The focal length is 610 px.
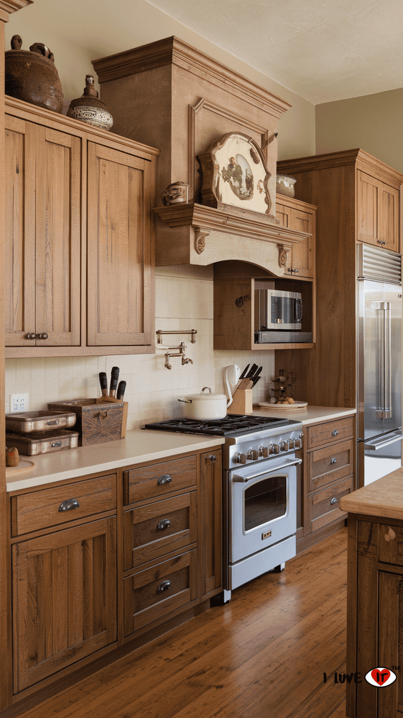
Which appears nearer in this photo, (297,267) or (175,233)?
(175,233)

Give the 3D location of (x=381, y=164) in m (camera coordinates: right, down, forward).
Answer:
(1.41, -1.53, 4.77)

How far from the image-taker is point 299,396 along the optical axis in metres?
4.81

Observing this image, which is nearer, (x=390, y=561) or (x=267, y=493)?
(x=390, y=561)

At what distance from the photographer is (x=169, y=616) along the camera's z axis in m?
2.82

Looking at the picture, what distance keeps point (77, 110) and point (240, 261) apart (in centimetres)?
142

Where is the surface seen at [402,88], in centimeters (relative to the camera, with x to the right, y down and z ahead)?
(166, -224, 504)

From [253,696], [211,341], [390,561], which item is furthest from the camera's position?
[211,341]

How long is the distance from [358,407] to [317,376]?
395mm

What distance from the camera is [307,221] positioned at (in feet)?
15.1

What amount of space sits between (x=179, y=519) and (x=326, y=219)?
276 cm

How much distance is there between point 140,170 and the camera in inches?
122

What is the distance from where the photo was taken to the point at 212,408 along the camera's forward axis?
354 centimetres

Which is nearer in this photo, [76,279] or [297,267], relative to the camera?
[76,279]

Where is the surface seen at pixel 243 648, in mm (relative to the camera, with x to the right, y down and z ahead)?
(188, 1301, 2734)

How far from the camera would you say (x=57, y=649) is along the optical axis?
2.29 m

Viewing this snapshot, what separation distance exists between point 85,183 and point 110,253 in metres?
0.34

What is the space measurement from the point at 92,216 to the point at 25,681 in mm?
1914

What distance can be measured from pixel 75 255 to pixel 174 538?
1377 mm

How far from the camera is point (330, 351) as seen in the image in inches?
183

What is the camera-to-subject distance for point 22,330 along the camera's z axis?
2.45 meters

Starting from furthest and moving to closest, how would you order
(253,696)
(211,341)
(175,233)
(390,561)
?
(211,341) > (175,233) > (253,696) > (390,561)

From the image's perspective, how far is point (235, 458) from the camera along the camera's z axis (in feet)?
10.4
